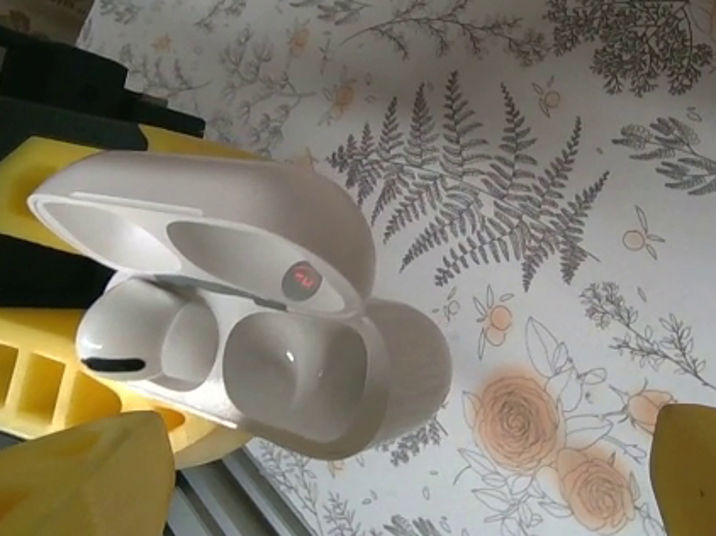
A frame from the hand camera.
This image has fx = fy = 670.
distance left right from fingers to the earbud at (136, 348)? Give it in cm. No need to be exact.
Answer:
Left by 4 centimetres
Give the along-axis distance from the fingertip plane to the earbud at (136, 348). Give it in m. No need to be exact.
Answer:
Roughly 0.01 metres
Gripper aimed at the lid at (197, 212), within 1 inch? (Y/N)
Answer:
N
